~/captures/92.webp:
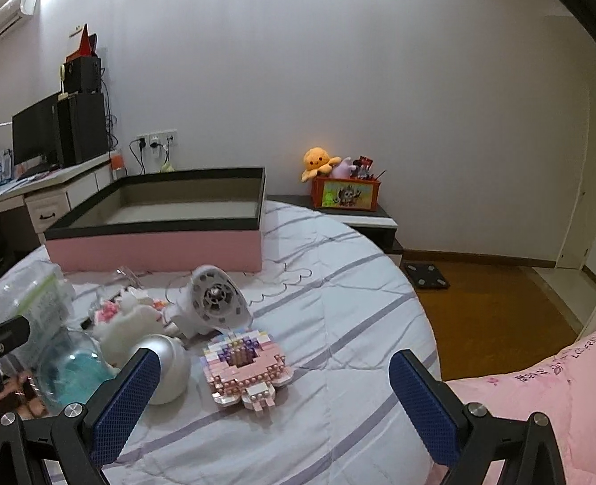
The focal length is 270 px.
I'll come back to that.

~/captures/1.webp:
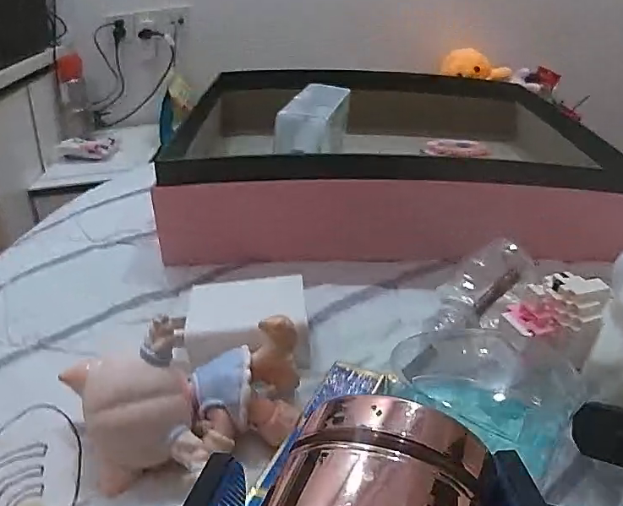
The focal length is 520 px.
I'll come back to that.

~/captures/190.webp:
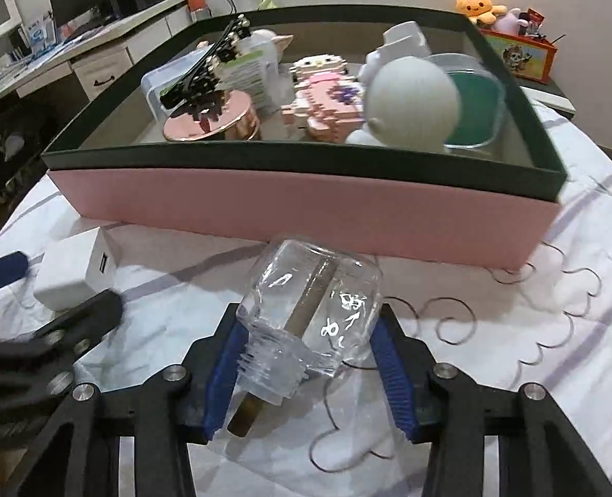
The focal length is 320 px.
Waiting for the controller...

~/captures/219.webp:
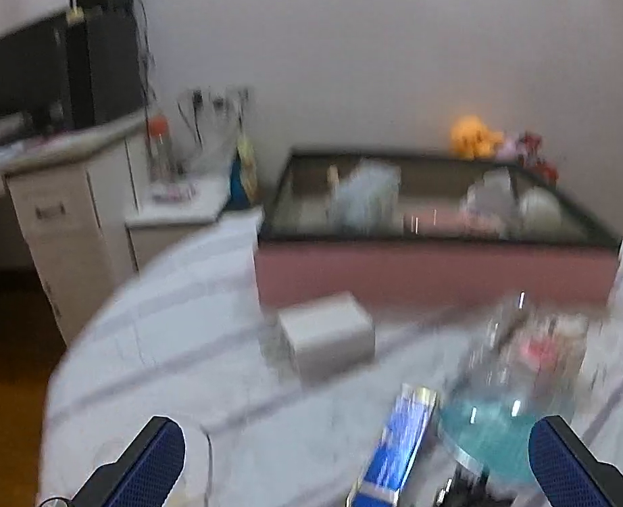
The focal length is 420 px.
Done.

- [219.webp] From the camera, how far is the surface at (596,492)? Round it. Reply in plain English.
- Around 6 centimetres.
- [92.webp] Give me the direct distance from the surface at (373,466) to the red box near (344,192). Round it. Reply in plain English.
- I'd say 124 centimetres.
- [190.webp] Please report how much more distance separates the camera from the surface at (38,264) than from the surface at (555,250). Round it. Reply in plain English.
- Close to 4 centimetres.
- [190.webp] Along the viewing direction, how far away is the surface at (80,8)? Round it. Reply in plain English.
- It's roughly 88 centimetres from the lens.
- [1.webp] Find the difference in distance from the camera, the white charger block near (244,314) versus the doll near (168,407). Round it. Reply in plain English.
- Around 5 centimetres deeper.
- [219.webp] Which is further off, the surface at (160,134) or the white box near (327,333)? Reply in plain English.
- The surface at (160,134) is further away.
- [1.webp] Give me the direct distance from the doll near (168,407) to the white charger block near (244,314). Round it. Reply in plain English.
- ~6 centimetres
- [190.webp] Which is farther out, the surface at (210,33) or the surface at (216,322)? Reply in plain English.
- The surface at (210,33) is the more distant one.
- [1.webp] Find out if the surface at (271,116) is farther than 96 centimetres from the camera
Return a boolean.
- false
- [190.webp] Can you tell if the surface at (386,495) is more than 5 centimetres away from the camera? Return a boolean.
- true
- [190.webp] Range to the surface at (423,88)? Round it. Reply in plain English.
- The surface at (423,88) sits about 12 centimetres away.
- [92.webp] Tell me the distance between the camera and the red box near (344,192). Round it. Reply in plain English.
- 128 centimetres or so.
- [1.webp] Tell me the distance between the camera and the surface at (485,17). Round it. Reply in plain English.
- Roughly 129 centimetres.
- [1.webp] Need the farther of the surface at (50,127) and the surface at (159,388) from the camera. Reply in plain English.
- Probably the surface at (50,127).
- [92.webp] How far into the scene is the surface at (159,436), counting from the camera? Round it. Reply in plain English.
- About 11 centimetres.
